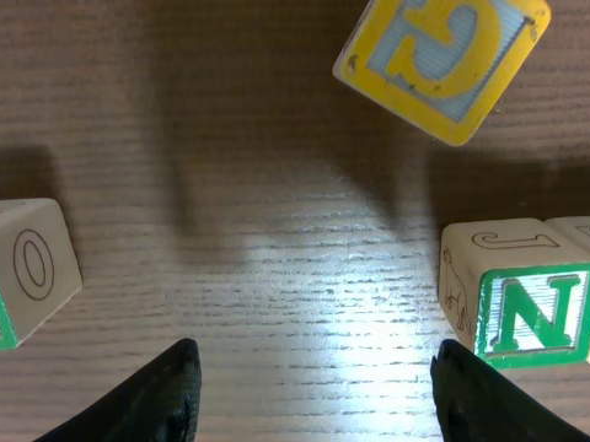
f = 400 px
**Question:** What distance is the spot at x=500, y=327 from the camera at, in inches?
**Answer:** 3.7 in.

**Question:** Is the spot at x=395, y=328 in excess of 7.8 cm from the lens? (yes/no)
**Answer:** Yes.

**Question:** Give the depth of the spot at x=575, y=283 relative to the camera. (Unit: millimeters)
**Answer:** 90 mm.

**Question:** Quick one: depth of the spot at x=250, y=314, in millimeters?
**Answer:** 131 mm.

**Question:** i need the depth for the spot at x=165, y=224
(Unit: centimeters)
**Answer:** 12.1 cm.

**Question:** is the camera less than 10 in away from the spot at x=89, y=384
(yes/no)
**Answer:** Yes.

